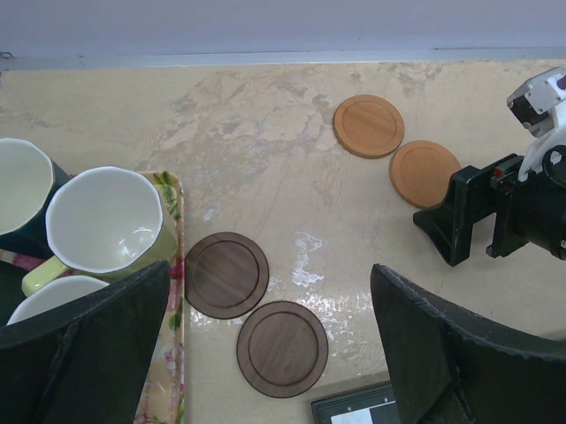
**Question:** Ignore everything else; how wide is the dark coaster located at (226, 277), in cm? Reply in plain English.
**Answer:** About 8 centimetres, judging by the image.

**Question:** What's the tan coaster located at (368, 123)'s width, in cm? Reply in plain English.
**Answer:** Best guess: 9 centimetres.

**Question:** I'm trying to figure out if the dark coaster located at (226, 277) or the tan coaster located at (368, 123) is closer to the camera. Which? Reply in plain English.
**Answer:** The closer one is the dark coaster.

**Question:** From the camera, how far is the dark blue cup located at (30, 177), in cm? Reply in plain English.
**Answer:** Around 27 centimetres.

